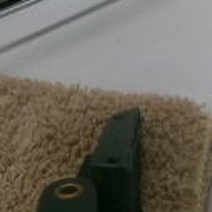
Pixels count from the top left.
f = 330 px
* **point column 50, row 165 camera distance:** 11.4 cm
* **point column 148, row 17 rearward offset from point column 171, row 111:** 5.1 cm
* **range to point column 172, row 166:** 9.9 cm
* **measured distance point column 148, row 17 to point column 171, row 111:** 6.8 cm
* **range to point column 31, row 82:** 13.0 cm
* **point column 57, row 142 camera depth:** 11.6 cm
